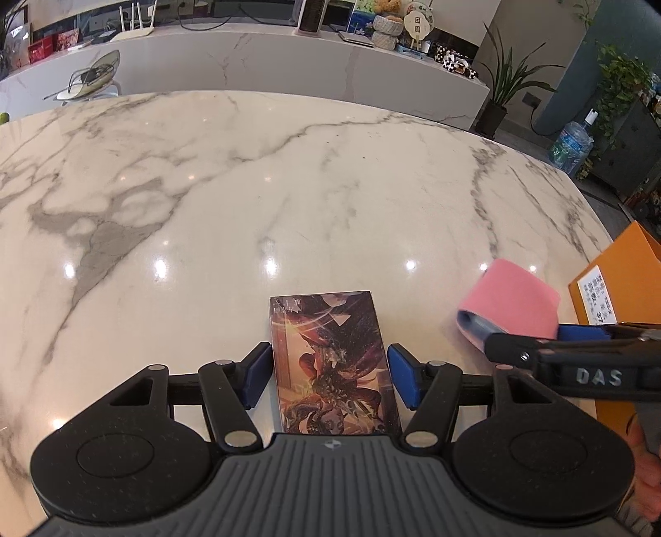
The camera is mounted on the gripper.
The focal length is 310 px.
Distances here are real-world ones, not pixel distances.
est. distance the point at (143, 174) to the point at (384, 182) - 23.0 cm
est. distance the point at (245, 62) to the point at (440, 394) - 143.3 cm
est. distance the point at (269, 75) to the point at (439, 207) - 124.3 cm
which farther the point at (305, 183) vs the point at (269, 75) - the point at (269, 75)
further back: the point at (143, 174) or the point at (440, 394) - the point at (143, 174)
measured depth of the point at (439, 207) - 29.1 cm
